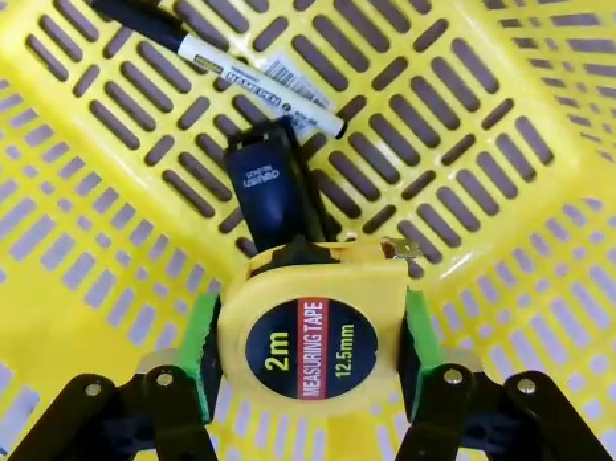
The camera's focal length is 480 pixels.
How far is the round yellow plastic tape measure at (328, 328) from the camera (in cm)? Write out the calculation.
Real size: about 4.9 cm
Opposite edges: (219, 328), (400, 328)
Size in pixels = 400 - 219 = 181 px
Distance = focal length * real size / size in pixels = 480 * 4.9 / 181 = 13.0 cm
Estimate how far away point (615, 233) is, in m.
0.20
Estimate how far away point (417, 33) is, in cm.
22.2
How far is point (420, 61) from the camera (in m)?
0.23
